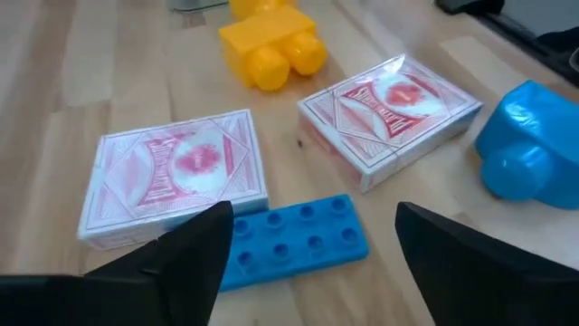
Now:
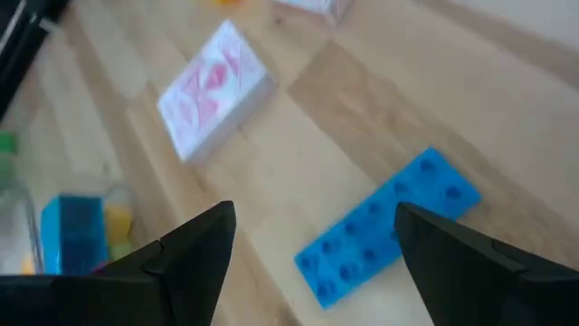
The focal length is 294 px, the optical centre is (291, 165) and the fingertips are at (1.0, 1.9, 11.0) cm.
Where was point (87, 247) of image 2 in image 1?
out of view
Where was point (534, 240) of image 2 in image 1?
out of view
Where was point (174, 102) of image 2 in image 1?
[123, 151]
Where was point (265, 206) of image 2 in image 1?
out of view
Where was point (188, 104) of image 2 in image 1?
[141, 166]
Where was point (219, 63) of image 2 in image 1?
[212, 147]
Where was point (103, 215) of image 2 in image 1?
out of view
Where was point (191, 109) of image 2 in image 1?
[141, 174]
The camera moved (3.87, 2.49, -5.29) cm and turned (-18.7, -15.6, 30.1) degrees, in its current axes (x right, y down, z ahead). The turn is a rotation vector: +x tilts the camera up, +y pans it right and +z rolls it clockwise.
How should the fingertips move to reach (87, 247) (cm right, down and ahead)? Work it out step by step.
Match in image 1: out of view, so can't triangulate
Depth ≈ 21.7 cm
Right of the camera ≈ -15.3 cm
Down from the camera ≈ 6.1 cm
Offset = (right, down, depth) - fingertips = (-15.3, 6.1, 21.7) - (1.0, 1.9, 11.0) = (-16.3, 4.2, 10.7) cm
If I closed now, would that point be between the fingertips? no
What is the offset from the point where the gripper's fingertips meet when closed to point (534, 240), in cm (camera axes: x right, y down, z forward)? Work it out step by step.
Match in image 1: out of view, so can't triangulate
Depth ≈ 12.4 cm
Right of the camera ≈ 10.4 cm
Down from the camera ≈ 3.2 cm
Offset = (right, down, depth) - fingertips = (10.4, 3.2, 12.4) - (1.0, 1.9, 11.0) = (9.4, 1.3, 1.4) cm
If I closed now, would that point be between the fingertips? no
